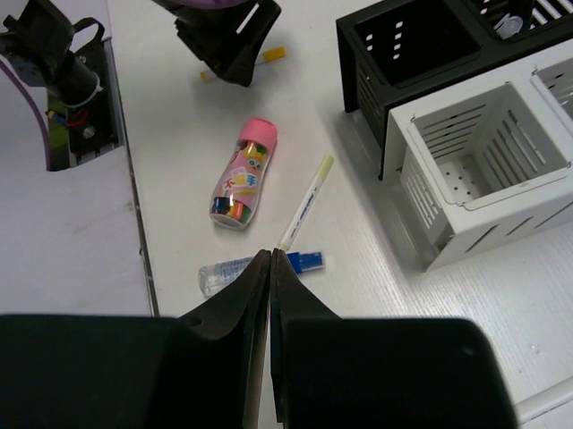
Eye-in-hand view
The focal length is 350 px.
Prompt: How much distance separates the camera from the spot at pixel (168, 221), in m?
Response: 0.426

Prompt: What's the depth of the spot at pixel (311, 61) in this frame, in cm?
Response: 46.7

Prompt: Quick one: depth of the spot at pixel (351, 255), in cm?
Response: 36.5

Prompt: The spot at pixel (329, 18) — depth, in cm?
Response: 48.7

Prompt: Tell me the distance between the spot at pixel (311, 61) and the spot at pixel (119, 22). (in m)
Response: 0.358

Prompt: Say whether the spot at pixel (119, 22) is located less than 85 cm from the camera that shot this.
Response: Yep.

